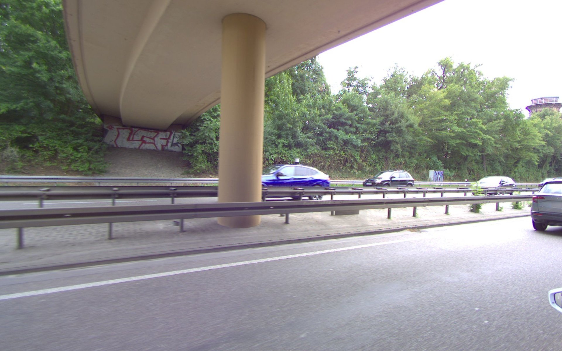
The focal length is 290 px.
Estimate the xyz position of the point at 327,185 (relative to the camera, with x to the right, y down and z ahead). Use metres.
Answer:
(1.62, 0.26, 10.60)

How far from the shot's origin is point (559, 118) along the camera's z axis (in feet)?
211

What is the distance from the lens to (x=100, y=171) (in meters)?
20.1

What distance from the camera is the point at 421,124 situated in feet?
145

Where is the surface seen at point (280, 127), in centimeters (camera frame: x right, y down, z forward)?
(-24, -486, 2907)

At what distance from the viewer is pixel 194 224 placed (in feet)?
22.1

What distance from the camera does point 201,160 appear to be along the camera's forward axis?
2555 centimetres

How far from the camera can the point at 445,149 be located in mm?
39806

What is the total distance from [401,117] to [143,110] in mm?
27070

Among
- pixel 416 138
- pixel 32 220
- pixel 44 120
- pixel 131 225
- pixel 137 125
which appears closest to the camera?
pixel 32 220

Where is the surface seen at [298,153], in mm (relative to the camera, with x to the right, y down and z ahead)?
(1487, -2304, 28275)

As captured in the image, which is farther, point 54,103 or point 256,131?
point 54,103

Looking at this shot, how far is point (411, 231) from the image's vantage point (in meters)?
8.05

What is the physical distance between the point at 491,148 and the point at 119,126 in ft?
176

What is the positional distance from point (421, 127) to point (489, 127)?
1140 cm

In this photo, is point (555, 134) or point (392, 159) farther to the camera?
point (555, 134)

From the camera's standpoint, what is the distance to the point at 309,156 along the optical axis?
2960 cm

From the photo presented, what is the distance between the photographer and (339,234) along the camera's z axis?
286 inches

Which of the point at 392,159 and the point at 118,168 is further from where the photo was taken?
the point at 392,159

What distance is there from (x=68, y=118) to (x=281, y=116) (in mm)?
17297

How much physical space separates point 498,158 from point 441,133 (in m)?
22.0

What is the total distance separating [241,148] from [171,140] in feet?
72.5

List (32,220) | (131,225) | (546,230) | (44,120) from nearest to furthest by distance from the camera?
(32,220) < (131,225) < (546,230) < (44,120)
